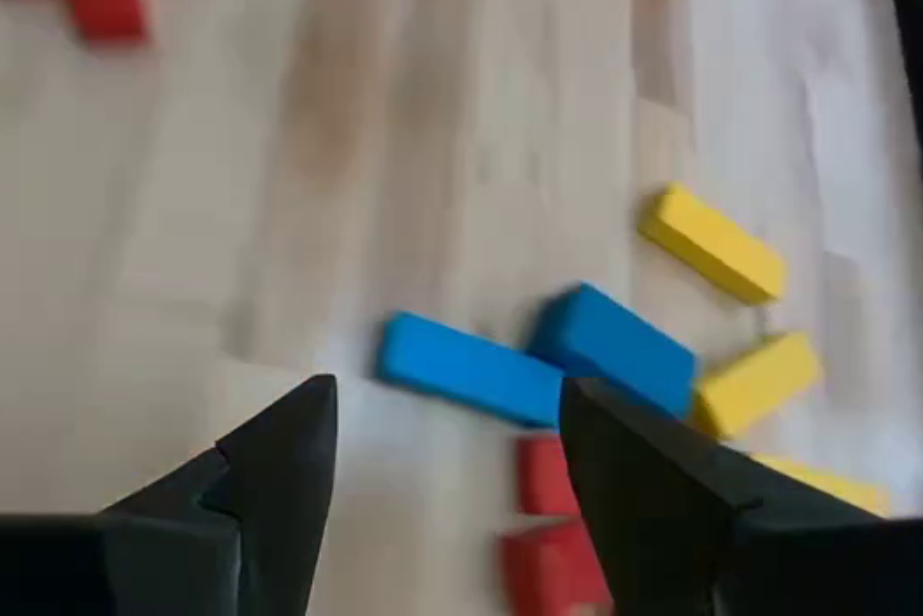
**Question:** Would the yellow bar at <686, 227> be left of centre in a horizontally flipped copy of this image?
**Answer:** Yes.

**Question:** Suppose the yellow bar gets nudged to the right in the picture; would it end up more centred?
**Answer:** No.

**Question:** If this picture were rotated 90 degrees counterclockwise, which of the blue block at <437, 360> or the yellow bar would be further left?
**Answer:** The yellow bar.

